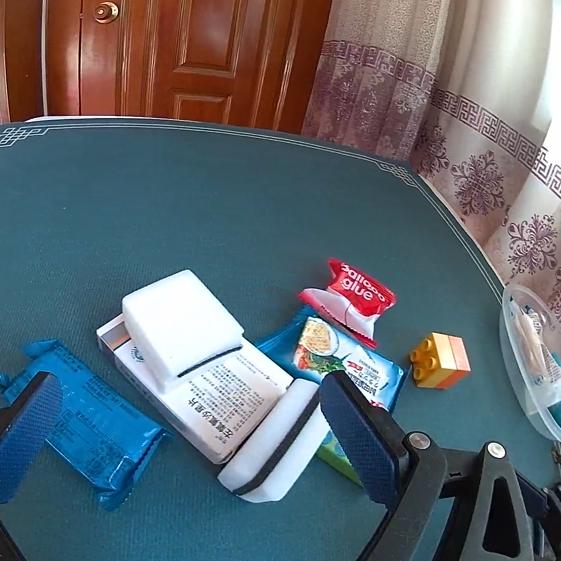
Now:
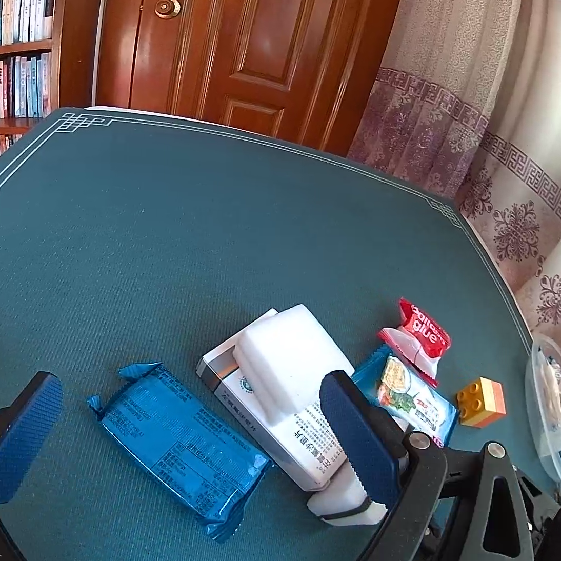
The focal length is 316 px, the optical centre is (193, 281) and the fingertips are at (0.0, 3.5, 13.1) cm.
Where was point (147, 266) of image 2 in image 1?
[63, 257]
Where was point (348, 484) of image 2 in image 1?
[245, 454]
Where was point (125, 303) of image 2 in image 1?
[40, 292]
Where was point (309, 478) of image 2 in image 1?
[209, 449]
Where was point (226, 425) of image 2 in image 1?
[115, 393]
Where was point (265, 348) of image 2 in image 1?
[140, 314]
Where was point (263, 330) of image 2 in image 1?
[139, 297]
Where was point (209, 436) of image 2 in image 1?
[96, 404]
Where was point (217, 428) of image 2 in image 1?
[104, 396]
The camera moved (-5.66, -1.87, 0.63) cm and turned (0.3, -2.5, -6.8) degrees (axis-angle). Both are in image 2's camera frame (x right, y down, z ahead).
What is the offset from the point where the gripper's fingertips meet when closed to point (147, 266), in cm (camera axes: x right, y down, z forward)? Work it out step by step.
In image 1: (63, 257)
Lens distortion: too large to triangulate
Estimated depth: about 23.8 cm
Right of the camera = (x - centre x) * depth / focal length = (147 - 193) * 23.8 / 316 = -3.5 cm
Down from the camera = (y - centre y) * depth / focal length = (266 - 281) * 23.8 / 316 = -1.1 cm
Offset = (right, down, depth) - fingertips = (-3.5, -1.1, 23.8) - (0.0, 3.5, 13.1) = (-3.5, -4.6, 10.7) cm
If I closed now, would that point be between the fingertips? no
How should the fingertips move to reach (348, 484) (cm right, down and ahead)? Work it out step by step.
In image 1: (245, 454)
Lens distortion: too large to triangulate
Estimated depth: about 11.3 cm
Right of the camera: about 7.4 cm
Down from the camera: about 9.6 cm
Offset = (right, down, depth) - fingertips = (7.4, 9.6, 11.3) - (0.0, 3.5, 13.1) = (7.4, 6.1, -1.8) cm
If I closed now, would that point be between the fingertips? no
